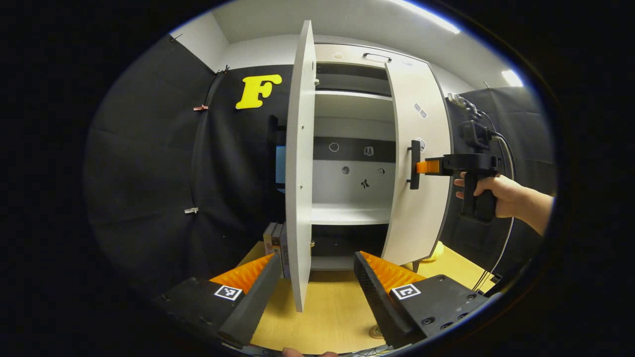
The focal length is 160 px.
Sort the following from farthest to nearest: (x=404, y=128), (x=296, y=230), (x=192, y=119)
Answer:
(x=192, y=119)
(x=404, y=128)
(x=296, y=230)

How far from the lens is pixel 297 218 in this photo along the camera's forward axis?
0.218 m

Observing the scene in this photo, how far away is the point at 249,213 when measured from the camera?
90.7 centimetres

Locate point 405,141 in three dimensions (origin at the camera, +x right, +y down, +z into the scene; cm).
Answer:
(24.2, -12.3, 37.5)

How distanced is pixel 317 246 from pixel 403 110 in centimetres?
66.2

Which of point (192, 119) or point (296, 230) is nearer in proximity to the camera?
point (296, 230)

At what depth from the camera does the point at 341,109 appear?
0.589m

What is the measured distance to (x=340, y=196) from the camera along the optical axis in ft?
2.458

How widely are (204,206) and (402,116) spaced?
43.92 inches

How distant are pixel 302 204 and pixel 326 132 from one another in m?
0.550

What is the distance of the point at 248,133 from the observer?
2.801 ft

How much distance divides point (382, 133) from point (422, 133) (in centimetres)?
35.3

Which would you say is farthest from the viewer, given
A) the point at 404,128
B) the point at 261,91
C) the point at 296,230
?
the point at 261,91

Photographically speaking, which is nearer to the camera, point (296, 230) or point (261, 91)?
point (296, 230)

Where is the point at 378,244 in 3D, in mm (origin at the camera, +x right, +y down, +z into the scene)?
(281, 332, 635)

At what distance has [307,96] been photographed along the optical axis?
263 mm

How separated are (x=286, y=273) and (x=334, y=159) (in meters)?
0.621

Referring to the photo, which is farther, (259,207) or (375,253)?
(259,207)

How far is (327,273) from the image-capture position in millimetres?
591

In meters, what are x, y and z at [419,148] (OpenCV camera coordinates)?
(0.273, -0.097, 0.352)

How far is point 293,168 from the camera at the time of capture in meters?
0.205

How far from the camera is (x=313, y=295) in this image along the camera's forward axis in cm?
44.3

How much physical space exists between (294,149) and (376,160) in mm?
614
